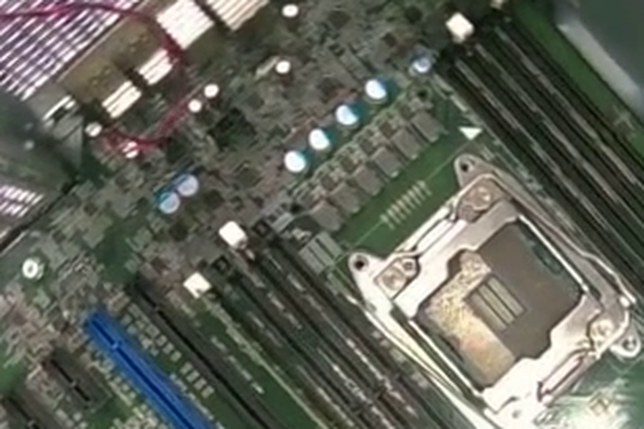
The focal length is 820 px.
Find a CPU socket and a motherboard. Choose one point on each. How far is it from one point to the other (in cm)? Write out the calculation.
CPU socket: pixel (489, 297), depth ≈ 31.8 cm
Motherboard: pixel (406, 291), depth ≈ 31.0 cm
Gap in the image plane ≈ 3.3 cm
Depth gap = 31.8 − 31.0 = 0.8 cm
Straight-line distance = √(gap in the image plane² + depth gap²) = √(3.3² + 0.8²) = 3.4 cm
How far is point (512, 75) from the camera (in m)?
0.32
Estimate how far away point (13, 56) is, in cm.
24.6
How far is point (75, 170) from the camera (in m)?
0.31
